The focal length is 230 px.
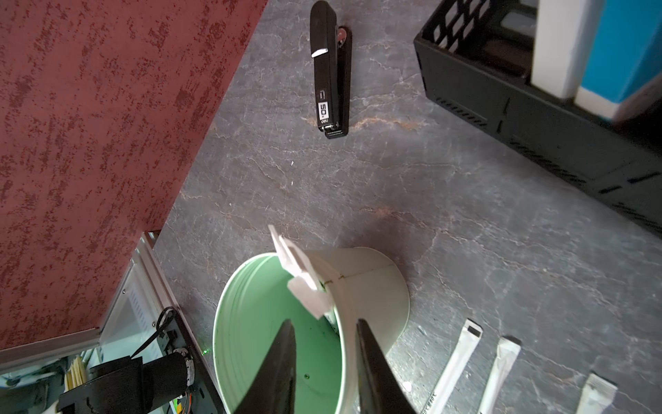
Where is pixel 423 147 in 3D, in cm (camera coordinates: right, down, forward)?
(10.8, -5.7, 25.9)

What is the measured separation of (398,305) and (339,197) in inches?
5.51

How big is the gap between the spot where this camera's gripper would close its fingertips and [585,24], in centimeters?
17.1

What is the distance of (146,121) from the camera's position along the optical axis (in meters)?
0.444

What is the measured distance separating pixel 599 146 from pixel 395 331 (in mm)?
187

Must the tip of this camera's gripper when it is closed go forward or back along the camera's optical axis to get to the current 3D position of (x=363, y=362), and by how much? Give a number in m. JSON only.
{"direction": "back", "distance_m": 0.019}

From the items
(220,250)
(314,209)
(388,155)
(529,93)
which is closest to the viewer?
(529,93)

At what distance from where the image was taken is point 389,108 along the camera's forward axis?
0.286 m

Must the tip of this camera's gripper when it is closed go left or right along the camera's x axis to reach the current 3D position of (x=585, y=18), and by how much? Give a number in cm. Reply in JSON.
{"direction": "right", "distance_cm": 11.3}

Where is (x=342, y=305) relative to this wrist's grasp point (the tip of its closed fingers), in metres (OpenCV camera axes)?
(0.008, 0.002, 0.032)

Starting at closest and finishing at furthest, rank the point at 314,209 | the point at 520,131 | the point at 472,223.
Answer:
the point at 520,131, the point at 472,223, the point at 314,209

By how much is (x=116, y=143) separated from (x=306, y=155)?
0.371 meters

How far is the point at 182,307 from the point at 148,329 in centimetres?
12.3

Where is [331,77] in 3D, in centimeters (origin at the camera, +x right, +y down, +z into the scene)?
(0.6, -14.3, 28.5)

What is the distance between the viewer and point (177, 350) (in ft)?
1.315

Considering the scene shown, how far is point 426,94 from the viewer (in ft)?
0.846

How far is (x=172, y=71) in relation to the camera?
0.434 m

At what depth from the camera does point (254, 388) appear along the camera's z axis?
0.211ft

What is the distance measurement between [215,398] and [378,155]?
41.5cm

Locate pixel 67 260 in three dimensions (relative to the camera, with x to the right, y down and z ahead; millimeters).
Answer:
(-524, 109, 468)

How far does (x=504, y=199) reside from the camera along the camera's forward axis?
0.712 ft

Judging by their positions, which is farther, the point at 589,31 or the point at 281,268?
the point at 281,268

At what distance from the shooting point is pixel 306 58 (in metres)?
0.365

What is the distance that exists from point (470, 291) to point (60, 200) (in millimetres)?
645

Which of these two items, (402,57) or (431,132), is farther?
(402,57)

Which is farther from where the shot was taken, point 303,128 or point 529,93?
point 303,128

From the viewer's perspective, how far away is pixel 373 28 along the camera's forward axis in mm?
312
